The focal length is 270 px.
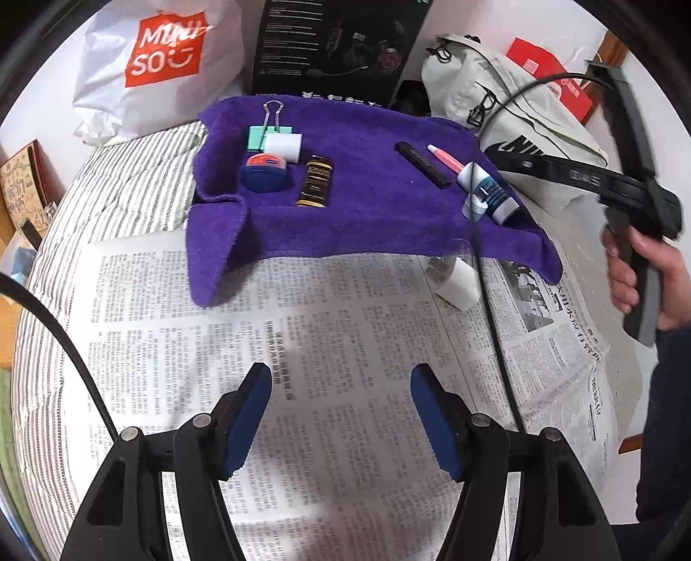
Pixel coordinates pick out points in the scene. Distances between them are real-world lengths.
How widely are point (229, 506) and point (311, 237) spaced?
165 mm

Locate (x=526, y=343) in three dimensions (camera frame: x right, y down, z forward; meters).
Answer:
(0.166, 0.039, 0.193)

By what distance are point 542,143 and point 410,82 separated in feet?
0.85

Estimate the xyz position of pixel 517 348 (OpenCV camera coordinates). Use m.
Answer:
(0.150, 0.042, 0.187)

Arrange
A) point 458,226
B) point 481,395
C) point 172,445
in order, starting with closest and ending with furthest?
point 172,445, point 481,395, point 458,226

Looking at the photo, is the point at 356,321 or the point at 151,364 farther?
the point at 356,321

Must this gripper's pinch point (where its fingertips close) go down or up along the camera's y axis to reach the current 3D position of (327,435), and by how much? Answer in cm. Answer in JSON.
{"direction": "down", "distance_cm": 3.7}

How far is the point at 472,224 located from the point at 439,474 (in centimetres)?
18.2

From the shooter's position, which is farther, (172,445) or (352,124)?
(352,124)

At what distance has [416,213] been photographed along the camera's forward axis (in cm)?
22.5

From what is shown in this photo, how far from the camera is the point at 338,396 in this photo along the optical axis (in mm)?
141

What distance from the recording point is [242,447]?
72mm

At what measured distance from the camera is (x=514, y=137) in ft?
0.89

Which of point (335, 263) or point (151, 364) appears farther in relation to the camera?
point (335, 263)

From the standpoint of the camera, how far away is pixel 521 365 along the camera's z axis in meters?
0.18

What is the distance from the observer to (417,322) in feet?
0.58

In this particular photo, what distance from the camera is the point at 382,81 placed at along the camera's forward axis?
11.11 inches

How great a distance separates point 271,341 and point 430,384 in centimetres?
9.2

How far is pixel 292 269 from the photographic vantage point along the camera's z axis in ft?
0.57

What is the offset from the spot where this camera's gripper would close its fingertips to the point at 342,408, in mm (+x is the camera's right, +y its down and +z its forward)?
(1, 25, 7)

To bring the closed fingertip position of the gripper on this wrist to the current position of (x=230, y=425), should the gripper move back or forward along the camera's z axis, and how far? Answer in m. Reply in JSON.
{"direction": "back", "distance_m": 0.060}

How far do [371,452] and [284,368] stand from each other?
0.221ft

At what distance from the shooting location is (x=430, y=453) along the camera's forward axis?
0.13 meters

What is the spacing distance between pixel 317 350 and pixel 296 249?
0.07m

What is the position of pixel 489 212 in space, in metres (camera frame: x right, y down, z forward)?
(0.166, -0.098, 0.252)

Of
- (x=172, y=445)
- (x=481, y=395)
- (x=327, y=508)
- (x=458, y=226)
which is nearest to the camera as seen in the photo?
(x=172, y=445)

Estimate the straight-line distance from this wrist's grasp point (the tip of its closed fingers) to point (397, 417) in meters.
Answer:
0.05
